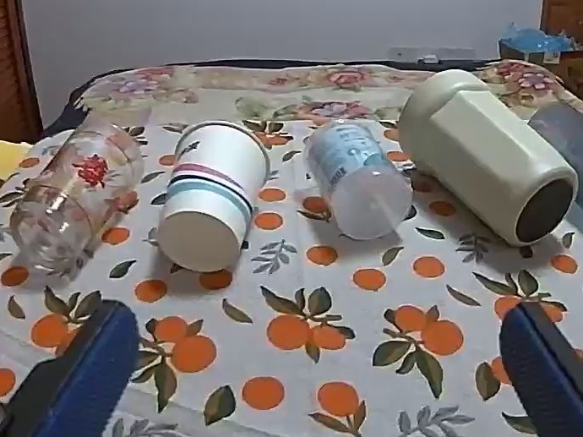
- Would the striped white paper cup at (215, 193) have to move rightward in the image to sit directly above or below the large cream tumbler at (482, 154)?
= yes
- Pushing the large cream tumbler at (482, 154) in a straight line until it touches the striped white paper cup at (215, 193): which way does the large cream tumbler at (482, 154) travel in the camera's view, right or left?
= left
